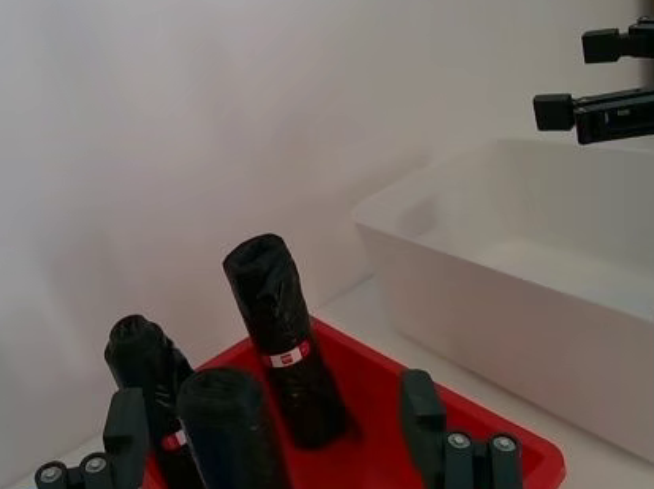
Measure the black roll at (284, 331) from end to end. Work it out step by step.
Real size ~ 15.7 cm
Edges: (249, 239), (326, 442)
Apparent size = sqrt((326 - 249)**2 + (442 - 239)**2) = 217 px
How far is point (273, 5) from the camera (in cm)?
55.4
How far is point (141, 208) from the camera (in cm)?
52.7
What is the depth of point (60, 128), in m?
0.485
